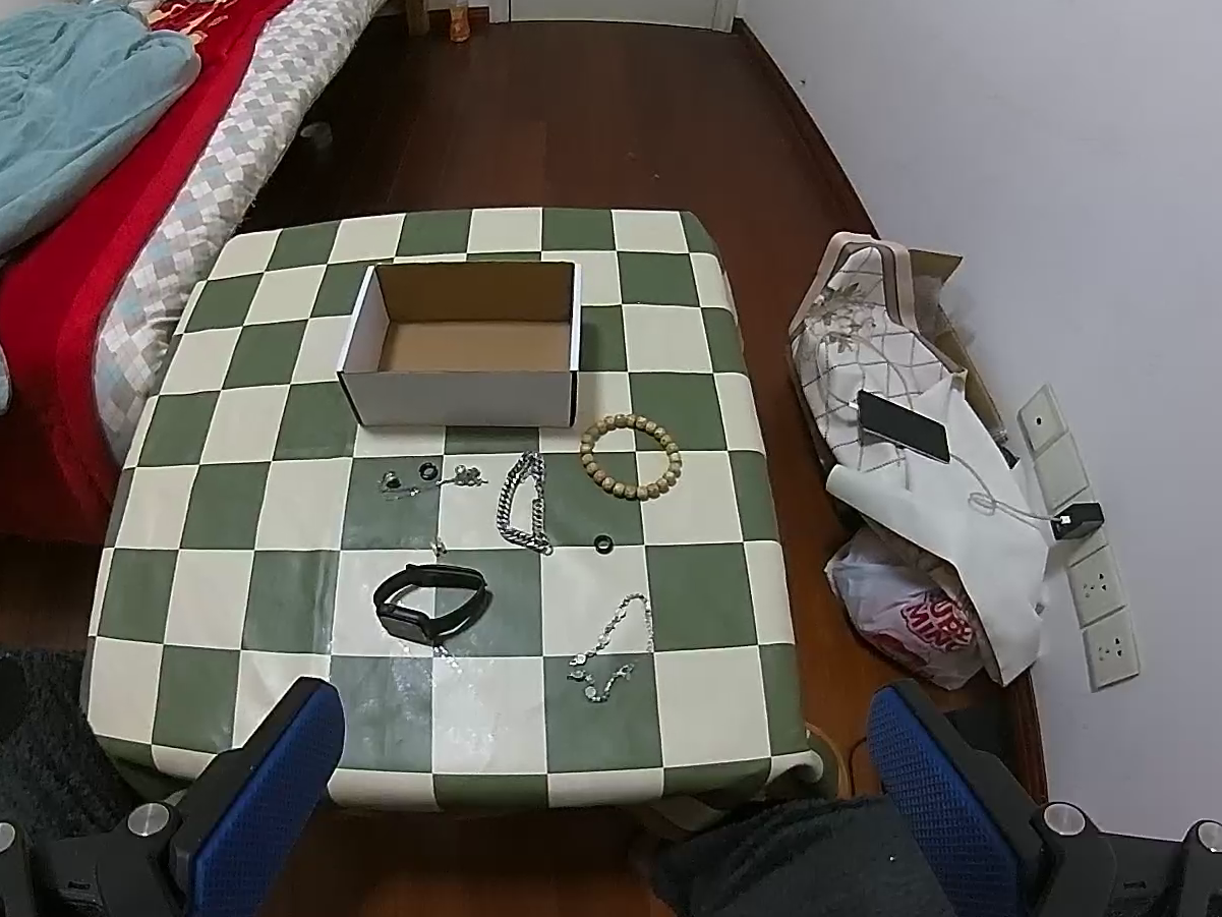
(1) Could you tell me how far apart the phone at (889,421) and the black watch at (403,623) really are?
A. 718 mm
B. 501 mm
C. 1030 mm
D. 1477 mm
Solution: A. 718 mm
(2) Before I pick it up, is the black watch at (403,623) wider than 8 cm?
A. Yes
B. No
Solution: B. No
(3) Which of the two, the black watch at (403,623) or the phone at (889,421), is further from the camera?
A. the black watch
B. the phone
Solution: B. the phone
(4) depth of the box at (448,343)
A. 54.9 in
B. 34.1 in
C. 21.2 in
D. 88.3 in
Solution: C. 21.2 in
